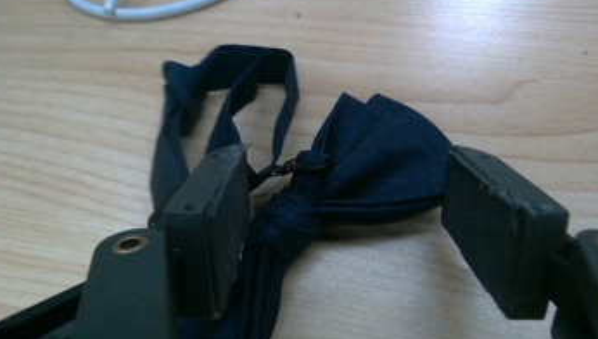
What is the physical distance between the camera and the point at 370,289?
111 millimetres

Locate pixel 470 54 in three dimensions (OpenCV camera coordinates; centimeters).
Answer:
(7.1, -4.7, 14.8)

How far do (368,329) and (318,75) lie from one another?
3.85 inches

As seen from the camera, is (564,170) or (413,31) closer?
(564,170)

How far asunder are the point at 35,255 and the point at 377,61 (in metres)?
0.146

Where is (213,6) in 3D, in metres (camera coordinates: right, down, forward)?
(-0.043, -0.083, 0.188)

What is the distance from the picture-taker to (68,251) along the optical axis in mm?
133

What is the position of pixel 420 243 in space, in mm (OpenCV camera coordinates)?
(38, 23, 115)

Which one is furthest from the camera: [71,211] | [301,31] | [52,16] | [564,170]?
[52,16]

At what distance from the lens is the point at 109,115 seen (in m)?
0.162

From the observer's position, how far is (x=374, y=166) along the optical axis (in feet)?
0.343

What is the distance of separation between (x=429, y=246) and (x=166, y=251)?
0.080 m

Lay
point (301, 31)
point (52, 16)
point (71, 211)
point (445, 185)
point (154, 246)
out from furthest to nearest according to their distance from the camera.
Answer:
1. point (52, 16)
2. point (301, 31)
3. point (71, 211)
4. point (445, 185)
5. point (154, 246)

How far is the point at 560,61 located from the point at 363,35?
0.260ft

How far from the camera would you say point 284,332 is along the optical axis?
4.11 inches

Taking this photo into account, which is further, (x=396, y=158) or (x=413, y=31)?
(x=413, y=31)

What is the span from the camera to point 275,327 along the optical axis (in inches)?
4.08

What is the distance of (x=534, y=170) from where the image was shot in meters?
0.121

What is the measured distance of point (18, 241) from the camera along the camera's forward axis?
13.8 centimetres

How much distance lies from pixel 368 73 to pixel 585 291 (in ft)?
0.371

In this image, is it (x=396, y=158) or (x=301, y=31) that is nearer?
(x=396, y=158)

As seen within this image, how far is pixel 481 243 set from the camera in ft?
0.257

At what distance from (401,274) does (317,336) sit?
1.19 inches
